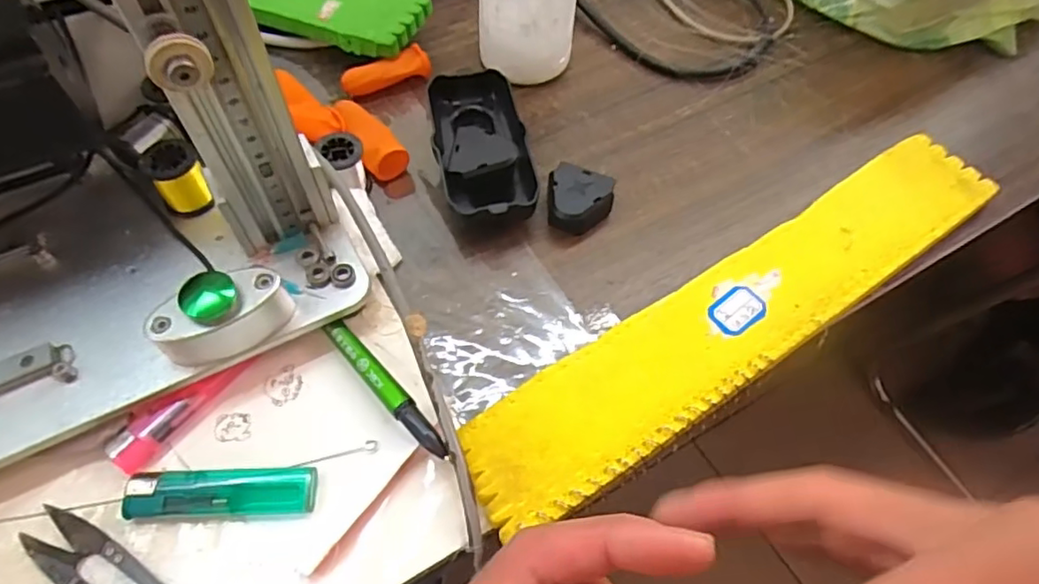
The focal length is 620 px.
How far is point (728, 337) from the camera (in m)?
0.319
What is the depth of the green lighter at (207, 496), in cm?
27.1
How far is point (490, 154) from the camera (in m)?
0.360
